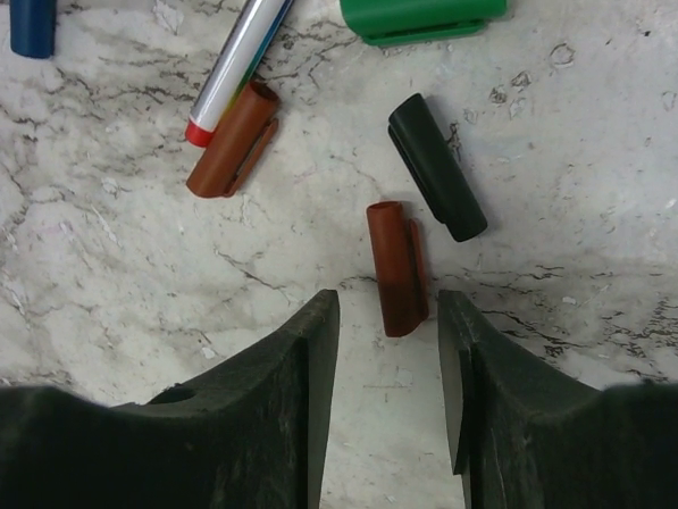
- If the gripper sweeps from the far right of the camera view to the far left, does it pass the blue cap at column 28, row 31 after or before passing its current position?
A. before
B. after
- B
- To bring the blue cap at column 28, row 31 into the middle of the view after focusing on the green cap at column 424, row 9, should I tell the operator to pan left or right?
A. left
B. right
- A
